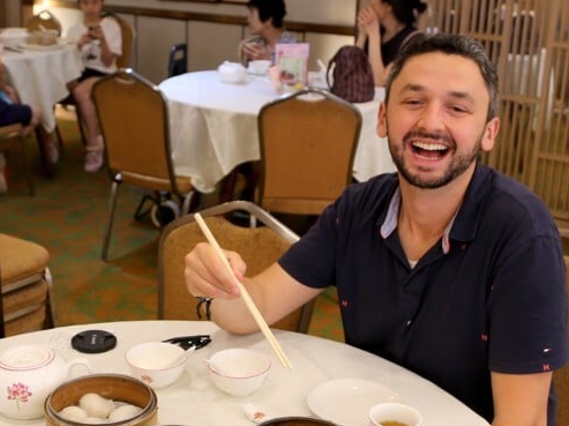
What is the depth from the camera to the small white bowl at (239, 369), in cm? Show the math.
Edges: (207, 367), (271, 367)
Real size across the view ≈ 11.4 cm
Apparent size = 271 − 207 = 64 px
Focal length ≈ 850 px
Depth = focal length × real size / apparent size = 850 × 11.4 / 64 = 151.4 cm
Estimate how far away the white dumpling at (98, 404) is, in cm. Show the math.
Edges: (79, 398), (110, 413)
Real size across the view ≈ 5.4 cm
Apparent size = √((110 − 79)² + (413 − 398)²) = 34 px
Depth = focal length × real size / apparent size = 850 × 5.4 / 34 = 135.0 cm
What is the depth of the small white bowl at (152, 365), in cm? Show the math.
Edges: (124, 359), (187, 359)
Real size across the view ≈ 11.4 cm
Apparent size = 187 − 124 = 63 px
Depth = focal length × real size / apparent size = 850 × 11.4 / 63 = 153.8 cm
